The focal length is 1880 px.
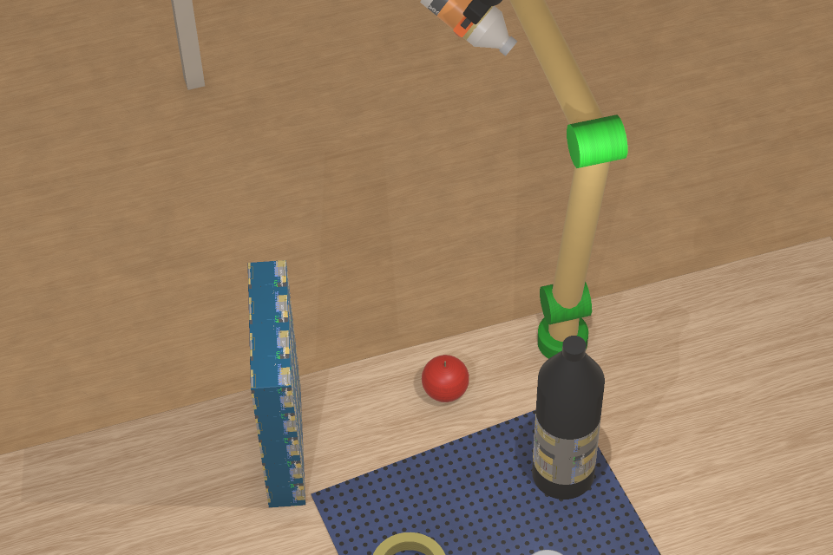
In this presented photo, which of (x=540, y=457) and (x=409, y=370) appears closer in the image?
(x=540, y=457)

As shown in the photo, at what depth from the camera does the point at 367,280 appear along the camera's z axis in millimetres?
3957

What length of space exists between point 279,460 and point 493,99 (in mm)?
1879

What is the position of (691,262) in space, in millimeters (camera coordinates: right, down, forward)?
(581, -32, 3973)

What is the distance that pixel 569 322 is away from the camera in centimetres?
272.3

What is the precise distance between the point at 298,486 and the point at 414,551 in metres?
0.182

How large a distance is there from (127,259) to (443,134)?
2.490ft

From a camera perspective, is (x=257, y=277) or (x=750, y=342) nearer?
(x=257, y=277)

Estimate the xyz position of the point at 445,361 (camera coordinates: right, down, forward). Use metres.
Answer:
(0.042, 0.120, 2.708)

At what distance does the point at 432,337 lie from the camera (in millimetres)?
3864

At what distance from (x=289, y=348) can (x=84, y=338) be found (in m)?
1.529

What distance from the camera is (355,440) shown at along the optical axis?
2704mm

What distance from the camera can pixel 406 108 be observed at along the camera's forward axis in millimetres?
4253

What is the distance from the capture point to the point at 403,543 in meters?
2.574

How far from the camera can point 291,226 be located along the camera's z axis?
4049 mm

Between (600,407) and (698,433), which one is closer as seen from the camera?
(600,407)

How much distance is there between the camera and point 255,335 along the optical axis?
2452 mm
